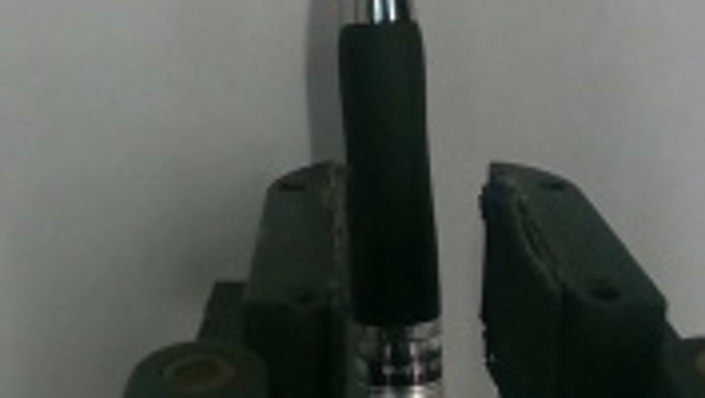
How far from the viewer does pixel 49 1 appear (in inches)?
4.16

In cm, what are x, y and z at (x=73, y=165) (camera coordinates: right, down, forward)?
(-3.5, -0.4, 10.8)

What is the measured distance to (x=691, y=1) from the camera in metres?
0.131

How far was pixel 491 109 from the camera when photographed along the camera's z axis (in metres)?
0.123

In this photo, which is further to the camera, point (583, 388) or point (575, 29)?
point (575, 29)

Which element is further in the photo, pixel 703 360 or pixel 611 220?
pixel 611 220

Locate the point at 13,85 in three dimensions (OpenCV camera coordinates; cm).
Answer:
(-4.2, -1.4, 10.5)

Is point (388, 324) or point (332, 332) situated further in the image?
point (388, 324)

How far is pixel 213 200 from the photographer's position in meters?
0.113

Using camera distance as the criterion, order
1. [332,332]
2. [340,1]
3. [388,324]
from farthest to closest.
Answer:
[340,1] > [388,324] > [332,332]

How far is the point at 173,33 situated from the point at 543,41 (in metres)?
0.052

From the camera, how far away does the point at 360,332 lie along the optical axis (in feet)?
0.313

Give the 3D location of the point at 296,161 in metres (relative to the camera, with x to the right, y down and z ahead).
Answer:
(-0.007, -0.005, 0.111)

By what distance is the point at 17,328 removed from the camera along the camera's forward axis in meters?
0.108

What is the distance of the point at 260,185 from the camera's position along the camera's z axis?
0.115m

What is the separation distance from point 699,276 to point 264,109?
7.3 cm

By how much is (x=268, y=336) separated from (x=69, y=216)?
0.048 m

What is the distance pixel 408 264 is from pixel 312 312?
2.5 centimetres

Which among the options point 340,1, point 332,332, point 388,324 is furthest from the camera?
point 340,1

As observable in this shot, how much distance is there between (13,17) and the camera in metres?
0.105

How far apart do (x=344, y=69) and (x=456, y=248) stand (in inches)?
1.29

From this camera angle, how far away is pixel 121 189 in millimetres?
110

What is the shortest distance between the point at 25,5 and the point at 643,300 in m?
0.079
